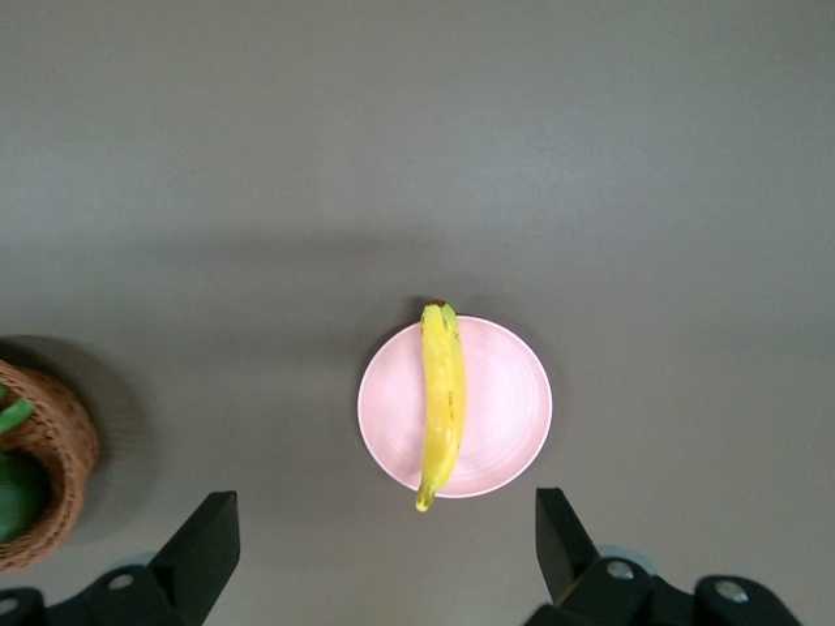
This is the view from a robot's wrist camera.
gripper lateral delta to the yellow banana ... right 3.7 cm
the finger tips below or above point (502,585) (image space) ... above
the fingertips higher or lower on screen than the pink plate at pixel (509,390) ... lower
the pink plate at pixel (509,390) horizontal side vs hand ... right
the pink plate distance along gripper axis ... 35.1 cm
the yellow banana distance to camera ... 48.1 cm
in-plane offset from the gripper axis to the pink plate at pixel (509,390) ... right 10.5 cm; down 5.9 cm
